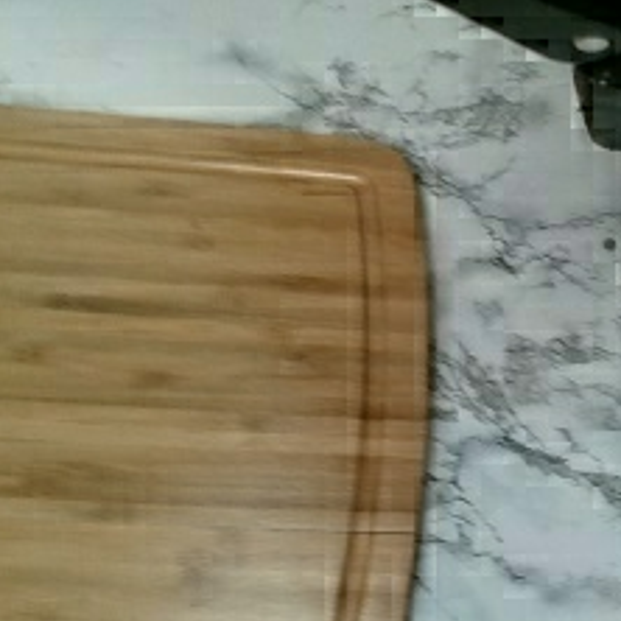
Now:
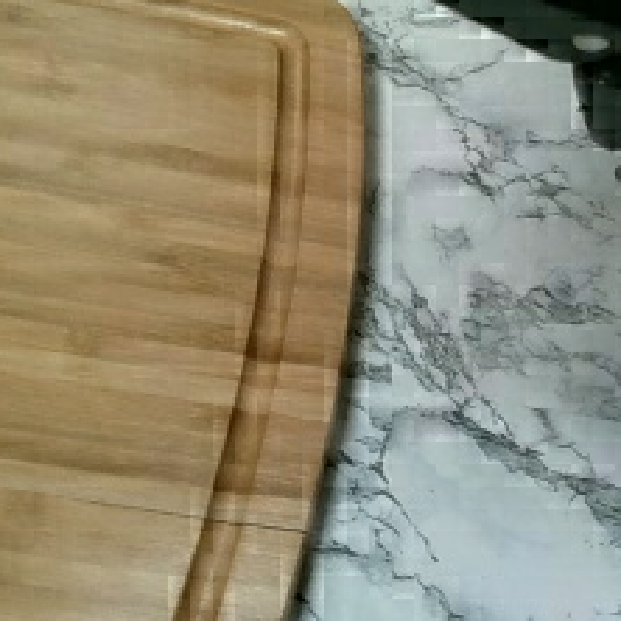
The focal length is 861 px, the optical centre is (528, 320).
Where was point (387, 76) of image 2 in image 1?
[429, 191]
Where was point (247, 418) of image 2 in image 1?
[368, 461]
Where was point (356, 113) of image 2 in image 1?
[414, 230]
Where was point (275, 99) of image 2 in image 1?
[357, 229]
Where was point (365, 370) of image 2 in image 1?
[437, 413]
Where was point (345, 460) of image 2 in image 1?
[431, 478]
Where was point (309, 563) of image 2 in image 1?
[417, 553]
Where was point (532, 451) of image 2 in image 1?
[560, 459]
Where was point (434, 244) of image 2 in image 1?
[477, 315]
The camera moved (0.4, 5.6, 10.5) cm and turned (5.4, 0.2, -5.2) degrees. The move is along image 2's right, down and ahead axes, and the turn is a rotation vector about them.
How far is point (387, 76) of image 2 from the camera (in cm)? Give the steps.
Same point in image 1: (429, 191)
Lens distortion: small
With the camera's turn undone = (429, 191) rotated by (-5.4, -0.2, 5.2) degrees = (435, 264)
Parallax in y = 264 - 76 = 188 px
Pixels from centre = 264 - 320 = -56 px
Depth = (focal length * move down - pixels from centre * move ahead) / parallax = (861 * 5.6 - (-56) * 10.5) / 188 = (4821.6 - (-588)) / 188 = 5409.6 / 188 = 28.8 cm
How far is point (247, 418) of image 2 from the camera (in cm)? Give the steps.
Same point in image 1: (368, 461)
Lens distortion: small
With the camera's turn undone = (368, 461) rotated by (-5.4, -0.2, 5.2) degrees = (346, 530)
Parallax in y = 530 - 418 = 112 px
Pixels from centre = 530 - 320 = 210 px
Depth = (focal length * move down - pixels from centre * move ahead) / parallax = (861 * 5.6 - 210 * 10.5) / 112 = (4821.6 - 2205) / 112 = 2616.6 / 112 = 23.4 cm
